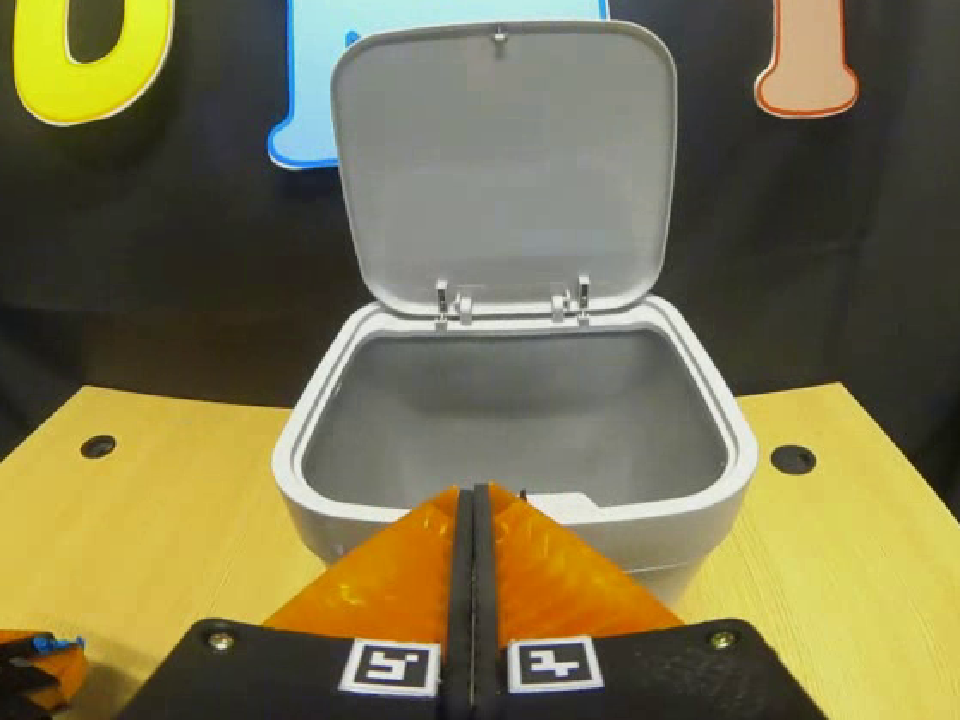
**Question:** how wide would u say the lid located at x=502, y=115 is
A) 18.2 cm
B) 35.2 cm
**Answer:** A

